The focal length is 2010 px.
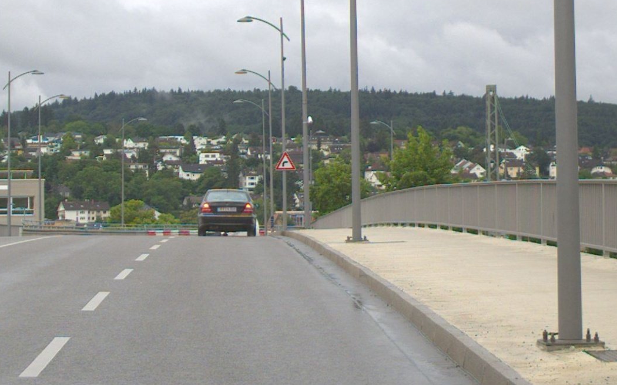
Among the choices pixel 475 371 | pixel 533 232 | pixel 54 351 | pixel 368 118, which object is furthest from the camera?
pixel 368 118

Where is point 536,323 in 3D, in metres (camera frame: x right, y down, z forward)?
(1.68, 0.96, 14.93)

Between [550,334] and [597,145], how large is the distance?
52.5 inches

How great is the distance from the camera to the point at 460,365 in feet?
43.4

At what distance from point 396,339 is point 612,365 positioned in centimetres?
456

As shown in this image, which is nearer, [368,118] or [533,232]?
[533,232]

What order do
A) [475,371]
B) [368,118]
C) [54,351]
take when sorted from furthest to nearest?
1. [368,118]
2. [54,351]
3. [475,371]

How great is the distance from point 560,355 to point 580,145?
2043 mm

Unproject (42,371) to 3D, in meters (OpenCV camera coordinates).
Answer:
(-1.66, 1.11, 12.54)

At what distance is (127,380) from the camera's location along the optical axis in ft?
39.6

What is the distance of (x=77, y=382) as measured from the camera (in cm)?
1198

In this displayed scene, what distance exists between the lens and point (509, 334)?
1415 centimetres

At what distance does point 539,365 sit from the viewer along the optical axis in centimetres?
1155

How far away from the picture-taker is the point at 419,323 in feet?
57.7

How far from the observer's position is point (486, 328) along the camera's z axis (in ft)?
48.1

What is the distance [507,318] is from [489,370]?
2.85m

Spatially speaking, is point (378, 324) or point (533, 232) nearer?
point (378, 324)

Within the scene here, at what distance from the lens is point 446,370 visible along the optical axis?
12.9 meters

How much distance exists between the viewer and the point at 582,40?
542 inches

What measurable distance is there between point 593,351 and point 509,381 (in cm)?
69

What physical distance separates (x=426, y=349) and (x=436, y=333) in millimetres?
1303

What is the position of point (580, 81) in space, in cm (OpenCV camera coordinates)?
(185, -75, 1375)
